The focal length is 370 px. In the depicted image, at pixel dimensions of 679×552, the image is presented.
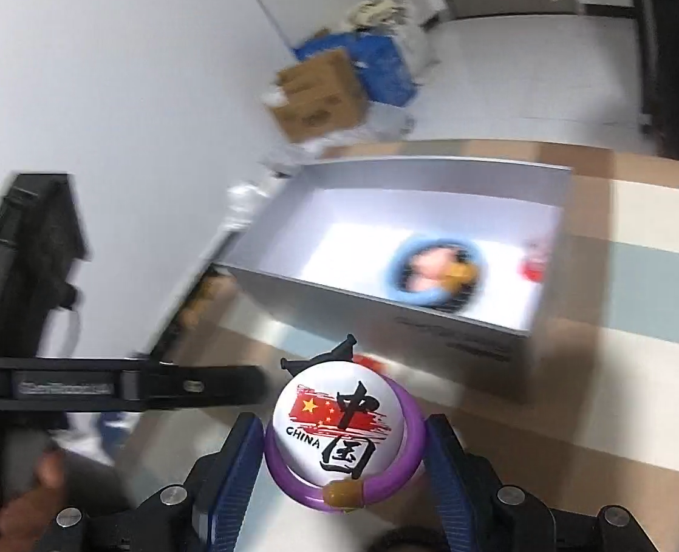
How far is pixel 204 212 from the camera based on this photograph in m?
1.065

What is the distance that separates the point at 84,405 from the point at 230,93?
1.166 metres

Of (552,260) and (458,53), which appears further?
(458,53)

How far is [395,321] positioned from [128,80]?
3.414 ft

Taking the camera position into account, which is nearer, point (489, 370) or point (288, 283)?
point (489, 370)

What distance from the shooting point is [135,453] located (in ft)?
0.751

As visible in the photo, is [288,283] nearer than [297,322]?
Yes

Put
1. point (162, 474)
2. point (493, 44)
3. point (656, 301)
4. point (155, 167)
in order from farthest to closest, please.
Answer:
1. point (493, 44)
2. point (155, 167)
3. point (162, 474)
4. point (656, 301)

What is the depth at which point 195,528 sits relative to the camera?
2.41 inches

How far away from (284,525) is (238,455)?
9.8cm

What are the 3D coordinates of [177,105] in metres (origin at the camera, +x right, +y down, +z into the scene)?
(-0.459, -0.504, 0.929)

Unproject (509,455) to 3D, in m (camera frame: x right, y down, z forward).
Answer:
(0.072, 0.073, 0.132)

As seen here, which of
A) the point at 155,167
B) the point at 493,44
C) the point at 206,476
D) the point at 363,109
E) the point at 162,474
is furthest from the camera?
the point at 493,44

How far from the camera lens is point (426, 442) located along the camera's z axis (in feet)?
0.330

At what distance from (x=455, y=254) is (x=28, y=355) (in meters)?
0.234

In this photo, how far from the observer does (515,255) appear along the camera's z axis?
7.69 inches

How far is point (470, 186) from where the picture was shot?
0.193m

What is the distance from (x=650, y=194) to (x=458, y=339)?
18.1 cm

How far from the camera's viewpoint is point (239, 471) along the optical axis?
8.4 cm

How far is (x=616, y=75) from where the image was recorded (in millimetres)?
944

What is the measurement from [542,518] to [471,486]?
20 millimetres

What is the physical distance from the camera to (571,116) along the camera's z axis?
2.934 ft

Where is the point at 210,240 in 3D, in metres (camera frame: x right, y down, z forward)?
(-0.391, -0.114, 1.093)
